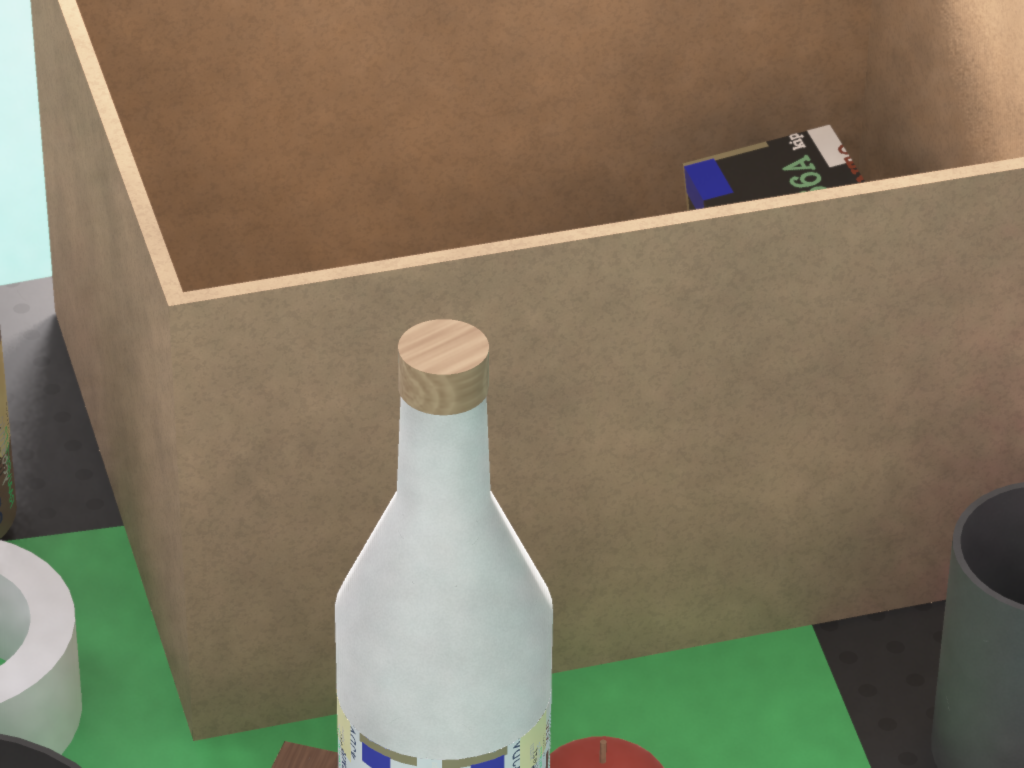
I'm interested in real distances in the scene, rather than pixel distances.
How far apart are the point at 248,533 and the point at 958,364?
295 millimetres

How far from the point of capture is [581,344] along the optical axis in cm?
147.2

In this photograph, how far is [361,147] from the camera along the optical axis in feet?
5.746

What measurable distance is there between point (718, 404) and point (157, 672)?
0.858ft

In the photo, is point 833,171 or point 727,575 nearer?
point 727,575

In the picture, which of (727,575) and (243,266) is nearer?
(727,575)

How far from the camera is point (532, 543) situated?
1528 mm

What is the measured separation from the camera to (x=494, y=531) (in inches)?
50.86

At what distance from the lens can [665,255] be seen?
1.457 m

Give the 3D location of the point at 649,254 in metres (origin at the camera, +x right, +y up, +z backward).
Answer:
(0.053, 0.049, -1.454)

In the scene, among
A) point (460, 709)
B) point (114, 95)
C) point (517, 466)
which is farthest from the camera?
point (114, 95)

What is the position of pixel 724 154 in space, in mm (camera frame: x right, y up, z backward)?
(97, 104, -1730)

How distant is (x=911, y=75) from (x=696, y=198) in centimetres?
11.9

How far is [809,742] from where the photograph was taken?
1.544 metres

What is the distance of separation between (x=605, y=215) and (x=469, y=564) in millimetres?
551

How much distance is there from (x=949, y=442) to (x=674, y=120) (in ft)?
0.969

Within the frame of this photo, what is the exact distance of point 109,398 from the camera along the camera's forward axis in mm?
1622

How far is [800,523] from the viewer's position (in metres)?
1.563

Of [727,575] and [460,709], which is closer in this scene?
[460,709]

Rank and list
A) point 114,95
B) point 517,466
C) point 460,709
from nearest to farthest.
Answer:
point 460,709
point 517,466
point 114,95

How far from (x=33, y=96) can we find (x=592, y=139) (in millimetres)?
1193

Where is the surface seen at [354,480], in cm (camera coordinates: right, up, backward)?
(-6.1, -3.8, -148.1)

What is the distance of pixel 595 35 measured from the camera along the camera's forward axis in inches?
68.91
